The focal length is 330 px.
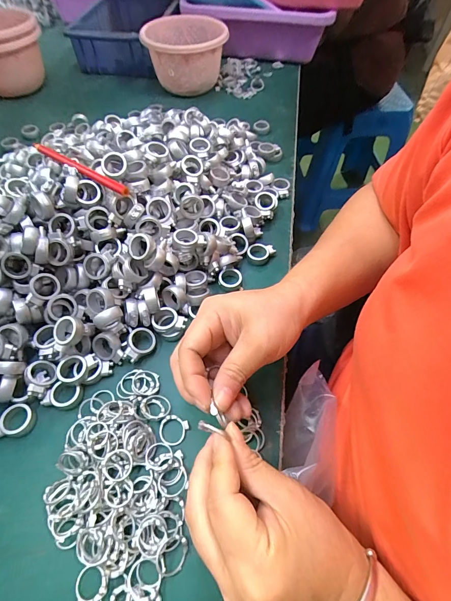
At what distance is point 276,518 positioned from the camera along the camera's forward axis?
176 mm

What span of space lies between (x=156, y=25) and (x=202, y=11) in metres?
0.09

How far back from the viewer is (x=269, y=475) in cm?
19.7

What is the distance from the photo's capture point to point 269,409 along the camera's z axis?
288 millimetres

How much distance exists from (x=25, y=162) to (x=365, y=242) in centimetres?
41.3

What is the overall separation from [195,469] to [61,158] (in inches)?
13.39

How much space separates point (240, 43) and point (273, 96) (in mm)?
103

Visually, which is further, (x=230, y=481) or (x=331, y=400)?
(x=331, y=400)

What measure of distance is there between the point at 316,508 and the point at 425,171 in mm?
220

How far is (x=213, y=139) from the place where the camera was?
0.41m

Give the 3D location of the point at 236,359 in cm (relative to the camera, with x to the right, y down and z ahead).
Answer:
(0.8, 4.2, 23.1)

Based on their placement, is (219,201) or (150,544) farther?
(219,201)

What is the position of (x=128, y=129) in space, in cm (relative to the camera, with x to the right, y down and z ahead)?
(-12.1, -21.3, 41.0)

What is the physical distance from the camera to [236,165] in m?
0.44

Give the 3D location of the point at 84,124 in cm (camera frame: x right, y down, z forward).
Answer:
(-22.4, -28.0, 52.1)

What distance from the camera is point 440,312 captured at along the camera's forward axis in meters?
0.18

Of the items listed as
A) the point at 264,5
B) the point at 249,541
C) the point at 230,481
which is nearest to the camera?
the point at 249,541

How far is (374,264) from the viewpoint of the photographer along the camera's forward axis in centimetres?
29.9

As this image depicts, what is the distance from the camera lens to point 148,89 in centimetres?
61.6

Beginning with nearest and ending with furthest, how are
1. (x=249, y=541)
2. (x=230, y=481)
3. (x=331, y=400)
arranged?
(x=249, y=541), (x=230, y=481), (x=331, y=400)

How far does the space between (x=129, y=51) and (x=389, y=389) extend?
69.3cm

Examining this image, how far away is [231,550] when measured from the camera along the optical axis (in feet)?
0.53

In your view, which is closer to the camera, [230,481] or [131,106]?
[230,481]
